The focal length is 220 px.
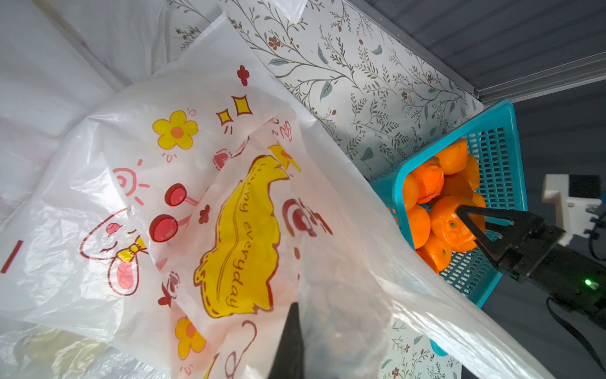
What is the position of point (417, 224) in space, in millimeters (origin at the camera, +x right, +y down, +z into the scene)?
(174, 49, 333)

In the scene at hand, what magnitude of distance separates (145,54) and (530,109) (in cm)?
75.2

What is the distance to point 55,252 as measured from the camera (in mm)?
163

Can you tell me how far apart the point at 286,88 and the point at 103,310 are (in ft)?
0.935

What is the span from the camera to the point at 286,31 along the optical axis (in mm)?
283

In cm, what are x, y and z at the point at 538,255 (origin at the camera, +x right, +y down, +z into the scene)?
(26.5, 7.0, 24.7)

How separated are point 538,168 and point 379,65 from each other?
440 millimetres

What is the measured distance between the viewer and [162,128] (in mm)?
174

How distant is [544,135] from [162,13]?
731 mm

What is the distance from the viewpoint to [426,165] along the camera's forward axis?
33.6 centimetres

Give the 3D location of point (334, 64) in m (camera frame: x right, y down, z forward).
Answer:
(0.046, -0.174, 0.323)

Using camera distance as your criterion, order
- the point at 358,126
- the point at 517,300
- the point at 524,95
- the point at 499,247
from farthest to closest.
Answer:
the point at 524,95, the point at 517,300, the point at 358,126, the point at 499,247

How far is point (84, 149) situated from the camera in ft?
0.511

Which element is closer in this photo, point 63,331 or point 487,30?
point 63,331

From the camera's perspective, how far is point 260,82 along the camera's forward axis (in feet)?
0.844

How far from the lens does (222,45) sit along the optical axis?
24.2 cm

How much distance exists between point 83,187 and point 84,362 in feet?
0.491

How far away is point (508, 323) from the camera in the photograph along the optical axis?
49.2 centimetres

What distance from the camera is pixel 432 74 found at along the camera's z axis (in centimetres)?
44.3

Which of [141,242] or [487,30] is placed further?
[487,30]

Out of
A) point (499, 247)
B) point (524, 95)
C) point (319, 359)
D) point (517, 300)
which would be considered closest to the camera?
point (319, 359)

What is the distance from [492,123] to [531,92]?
8.97 inches

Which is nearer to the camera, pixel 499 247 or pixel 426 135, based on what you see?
pixel 499 247
